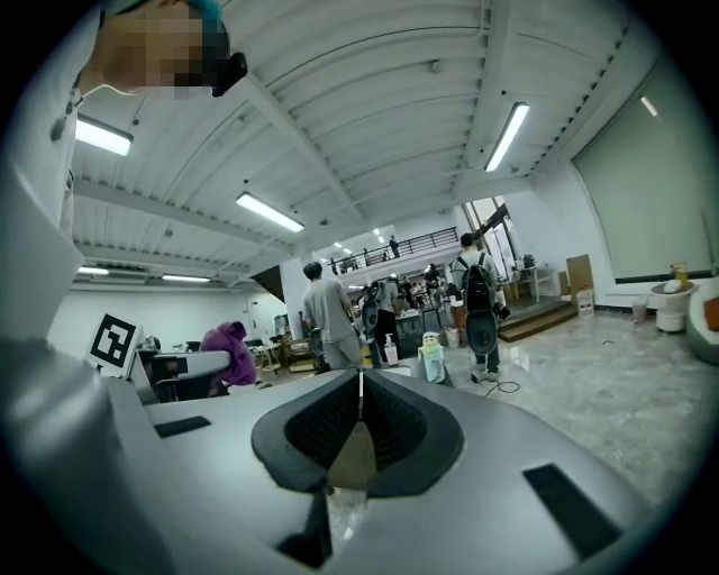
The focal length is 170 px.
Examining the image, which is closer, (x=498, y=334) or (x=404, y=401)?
(x=404, y=401)

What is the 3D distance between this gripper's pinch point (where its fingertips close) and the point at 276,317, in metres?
5.40

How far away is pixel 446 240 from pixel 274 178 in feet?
13.32

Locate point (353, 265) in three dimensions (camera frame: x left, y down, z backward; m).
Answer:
(0.176, -0.563, -4.442)

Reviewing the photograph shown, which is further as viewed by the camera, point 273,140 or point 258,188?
point 258,188

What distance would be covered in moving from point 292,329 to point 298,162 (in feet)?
11.97

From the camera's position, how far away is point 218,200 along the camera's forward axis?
1.79m

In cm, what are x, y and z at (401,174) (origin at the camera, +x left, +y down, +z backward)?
(-63.8, -172.7, -230.1)

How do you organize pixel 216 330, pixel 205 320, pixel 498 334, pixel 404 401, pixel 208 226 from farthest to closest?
pixel 205 320
pixel 498 334
pixel 208 226
pixel 216 330
pixel 404 401

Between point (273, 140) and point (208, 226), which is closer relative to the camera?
point (273, 140)

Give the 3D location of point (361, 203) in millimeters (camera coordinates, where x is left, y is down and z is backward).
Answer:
(-21, -1505, -2898)

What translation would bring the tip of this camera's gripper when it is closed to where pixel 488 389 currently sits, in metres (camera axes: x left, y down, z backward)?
(-1.309, 0.987, -1.229)

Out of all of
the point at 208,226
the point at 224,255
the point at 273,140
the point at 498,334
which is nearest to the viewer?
the point at 273,140

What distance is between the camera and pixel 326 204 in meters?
2.71

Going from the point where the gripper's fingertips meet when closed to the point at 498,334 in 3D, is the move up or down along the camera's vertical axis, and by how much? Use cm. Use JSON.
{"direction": "down", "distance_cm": 76.3}

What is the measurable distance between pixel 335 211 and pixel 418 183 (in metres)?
1.55

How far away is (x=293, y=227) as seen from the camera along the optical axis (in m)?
2.55

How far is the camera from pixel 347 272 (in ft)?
14.77

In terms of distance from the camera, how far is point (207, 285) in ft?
13.07

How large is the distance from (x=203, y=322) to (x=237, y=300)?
4.190 ft

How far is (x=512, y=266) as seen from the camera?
136.07 inches

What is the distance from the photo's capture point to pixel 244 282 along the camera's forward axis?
185.21 inches

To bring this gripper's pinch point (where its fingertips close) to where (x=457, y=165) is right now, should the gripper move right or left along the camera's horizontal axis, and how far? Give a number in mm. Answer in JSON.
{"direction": "right", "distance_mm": 1582}

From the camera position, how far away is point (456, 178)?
8.160 feet

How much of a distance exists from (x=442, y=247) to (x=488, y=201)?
2.29 metres

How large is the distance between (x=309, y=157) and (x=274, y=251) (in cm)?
288.7

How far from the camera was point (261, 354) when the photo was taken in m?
3.27
